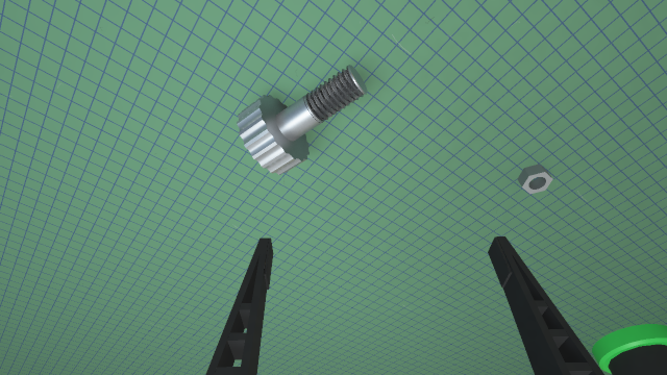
Prompt: Please report the left/right offset of the nut @ [537, 182] from the gripper.
[A] right: 14.3 centimetres [B] left: 14.3 centimetres
Response: A

Prompt: Robot, how far forward along the gripper's axis is the nut @ [537, 182] from your fingertips?
[A] 25.9 centimetres [B] 13.1 centimetres [C] 6.6 centimetres
Response: B

Prompt: so is the point at [130, 235] left of the tool tip or what
[A] Yes [B] No
Response: A

Prompt: Compute the lateral displacement of the bolt @ [285, 127] from the center of the fingertips.
[A] right: 4.5 centimetres [B] left: 4.5 centimetres
Response: B

